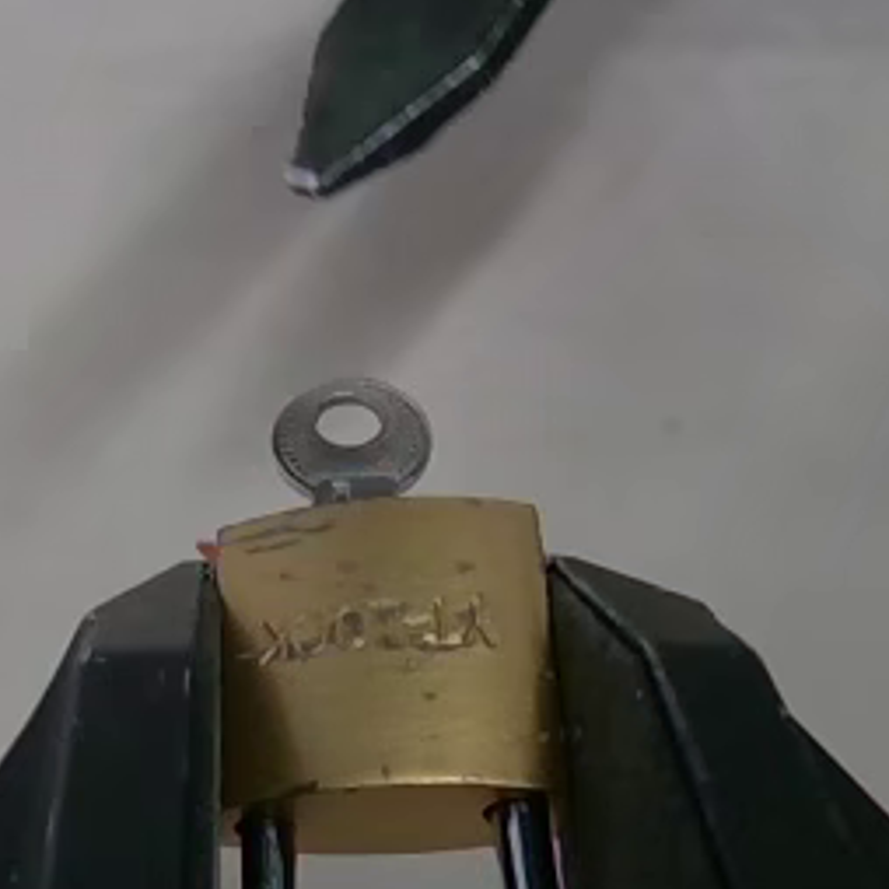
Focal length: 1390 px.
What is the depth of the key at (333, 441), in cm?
11.7
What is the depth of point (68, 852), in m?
0.069
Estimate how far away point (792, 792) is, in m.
0.070
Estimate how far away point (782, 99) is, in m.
0.266
